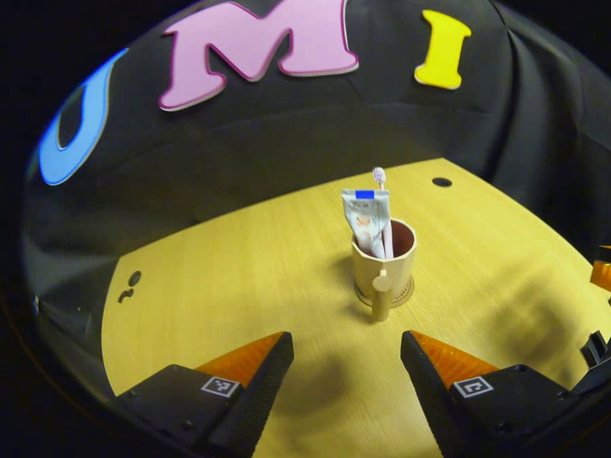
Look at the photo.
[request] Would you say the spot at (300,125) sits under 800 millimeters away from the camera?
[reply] Yes.
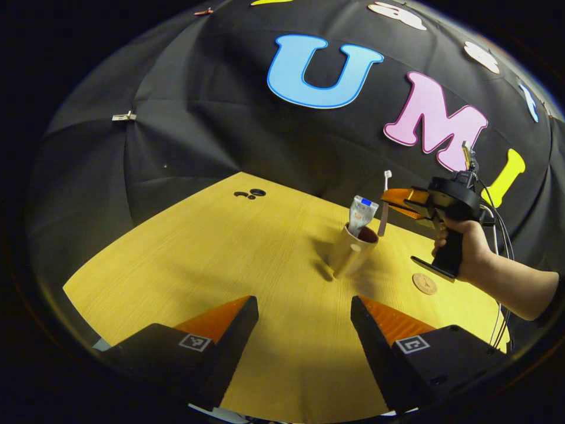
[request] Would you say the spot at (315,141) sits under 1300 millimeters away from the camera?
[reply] Yes.
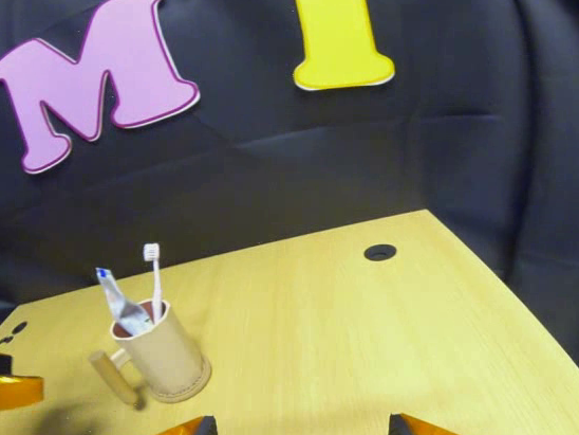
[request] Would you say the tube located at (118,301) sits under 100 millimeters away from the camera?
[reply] No.
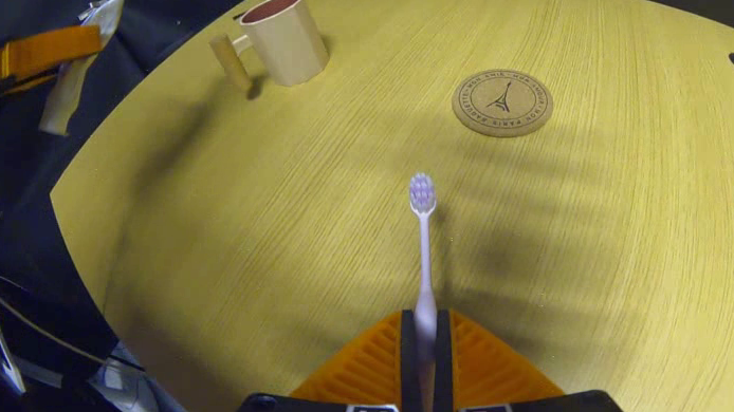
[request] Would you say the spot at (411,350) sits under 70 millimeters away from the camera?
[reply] No.
